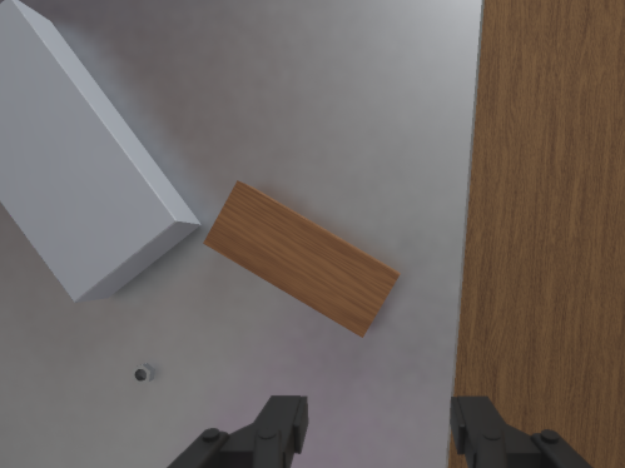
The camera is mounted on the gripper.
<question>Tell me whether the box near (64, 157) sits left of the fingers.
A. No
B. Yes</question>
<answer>B</answer>
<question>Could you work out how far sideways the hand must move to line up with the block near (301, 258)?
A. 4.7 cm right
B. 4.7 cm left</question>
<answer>B</answer>
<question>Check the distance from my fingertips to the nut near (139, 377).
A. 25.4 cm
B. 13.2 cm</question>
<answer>A</answer>
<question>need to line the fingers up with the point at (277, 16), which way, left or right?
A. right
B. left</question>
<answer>B</answer>
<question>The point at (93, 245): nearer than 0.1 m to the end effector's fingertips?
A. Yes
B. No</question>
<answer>B</answer>
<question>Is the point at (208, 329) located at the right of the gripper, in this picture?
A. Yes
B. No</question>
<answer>B</answer>
